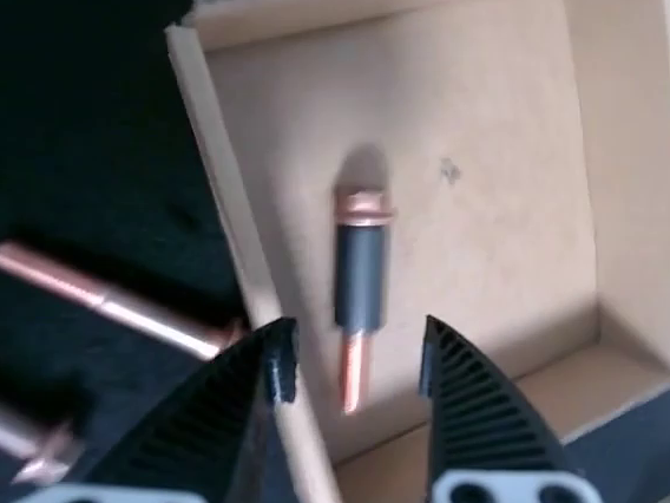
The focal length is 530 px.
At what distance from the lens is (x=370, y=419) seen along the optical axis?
214mm

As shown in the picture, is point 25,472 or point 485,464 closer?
point 485,464

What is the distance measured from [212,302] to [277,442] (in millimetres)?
61

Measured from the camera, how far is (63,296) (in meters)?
0.17

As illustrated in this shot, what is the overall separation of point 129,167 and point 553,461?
0.14 m

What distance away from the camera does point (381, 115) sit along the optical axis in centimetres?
18.9

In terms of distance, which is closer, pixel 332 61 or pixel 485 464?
pixel 485 464

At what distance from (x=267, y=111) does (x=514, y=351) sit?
5.80 inches

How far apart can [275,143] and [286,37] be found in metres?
0.03

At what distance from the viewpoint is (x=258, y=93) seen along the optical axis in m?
0.17

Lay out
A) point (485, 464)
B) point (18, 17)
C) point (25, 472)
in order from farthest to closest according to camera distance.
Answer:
point (25, 472)
point (18, 17)
point (485, 464)

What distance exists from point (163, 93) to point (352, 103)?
6.2 cm

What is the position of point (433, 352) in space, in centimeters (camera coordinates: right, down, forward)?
(2.2, 2.2, 11.6)

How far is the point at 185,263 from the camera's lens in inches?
7.02

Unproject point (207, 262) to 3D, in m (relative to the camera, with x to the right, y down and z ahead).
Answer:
(-0.043, 0.004, 0.181)

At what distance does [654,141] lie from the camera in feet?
0.64

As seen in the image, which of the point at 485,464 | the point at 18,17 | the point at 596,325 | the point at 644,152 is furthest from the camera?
the point at 596,325

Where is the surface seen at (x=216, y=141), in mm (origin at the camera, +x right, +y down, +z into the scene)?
(-30, -28, 134)

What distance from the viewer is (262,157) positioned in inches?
7.01

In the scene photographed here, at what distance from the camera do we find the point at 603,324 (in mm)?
244

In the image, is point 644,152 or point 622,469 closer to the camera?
point 644,152

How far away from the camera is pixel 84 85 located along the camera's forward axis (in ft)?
0.52

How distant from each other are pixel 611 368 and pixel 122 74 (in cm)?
22.2
